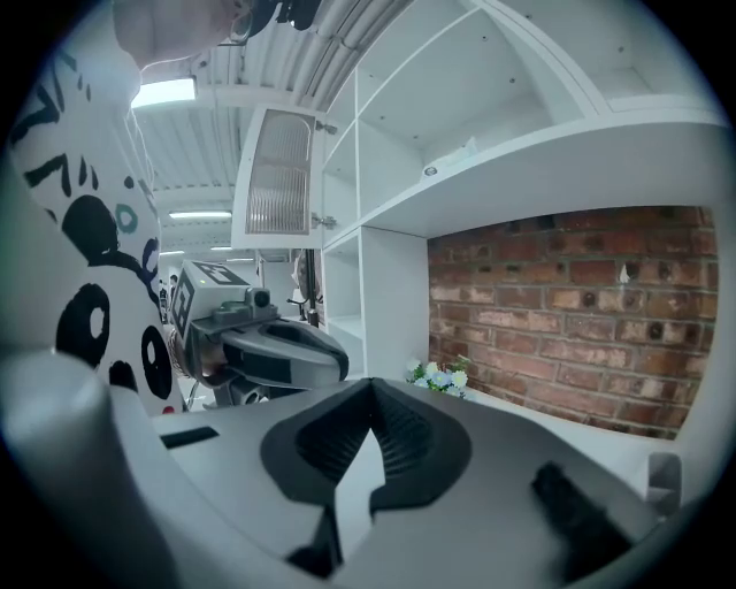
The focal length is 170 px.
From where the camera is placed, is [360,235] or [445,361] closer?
[360,235]

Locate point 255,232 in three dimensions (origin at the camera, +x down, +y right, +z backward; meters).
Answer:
(-0.197, -0.374, -0.488)

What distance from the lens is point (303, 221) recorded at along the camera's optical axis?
56.7 centimetres

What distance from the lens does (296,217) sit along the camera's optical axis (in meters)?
0.554

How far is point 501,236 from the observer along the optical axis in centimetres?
37.3

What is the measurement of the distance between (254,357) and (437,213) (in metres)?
0.354

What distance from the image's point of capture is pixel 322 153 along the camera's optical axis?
0.577 m

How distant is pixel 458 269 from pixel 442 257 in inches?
2.85

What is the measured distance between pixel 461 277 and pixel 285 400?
532 millimetres

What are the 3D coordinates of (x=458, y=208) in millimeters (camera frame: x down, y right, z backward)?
(-155, 159, -280)

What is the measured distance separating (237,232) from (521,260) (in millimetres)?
805

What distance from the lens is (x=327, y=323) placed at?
2.029 ft

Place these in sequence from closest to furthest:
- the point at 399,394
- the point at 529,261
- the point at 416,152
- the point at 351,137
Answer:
the point at 399,394 → the point at 529,261 → the point at 351,137 → the point at 416,152

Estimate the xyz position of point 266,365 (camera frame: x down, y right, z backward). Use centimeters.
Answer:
(5.1, -7.5, -10.8)

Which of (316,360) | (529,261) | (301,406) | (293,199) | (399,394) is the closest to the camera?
(301,406)

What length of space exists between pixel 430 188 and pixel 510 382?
0.511 meters

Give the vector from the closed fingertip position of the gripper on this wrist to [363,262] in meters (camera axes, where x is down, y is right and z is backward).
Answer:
(-0.121, -0.009, -0.273)

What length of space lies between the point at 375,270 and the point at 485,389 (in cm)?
47.7

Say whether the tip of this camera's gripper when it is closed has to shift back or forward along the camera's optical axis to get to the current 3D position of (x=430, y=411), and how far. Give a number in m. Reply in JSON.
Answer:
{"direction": "back", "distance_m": 0.042}

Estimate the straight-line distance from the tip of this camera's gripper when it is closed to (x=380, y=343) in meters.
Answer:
0.313

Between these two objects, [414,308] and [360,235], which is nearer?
[360,235]

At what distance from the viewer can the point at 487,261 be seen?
41.6cm

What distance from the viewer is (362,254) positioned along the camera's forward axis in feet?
1.238

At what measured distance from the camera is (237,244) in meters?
0.461

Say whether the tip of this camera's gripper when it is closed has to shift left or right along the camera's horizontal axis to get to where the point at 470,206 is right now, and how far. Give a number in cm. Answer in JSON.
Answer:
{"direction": "right", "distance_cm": 18.4}

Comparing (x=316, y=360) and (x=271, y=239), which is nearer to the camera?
(x=316, y=360)

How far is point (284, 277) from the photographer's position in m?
2.387
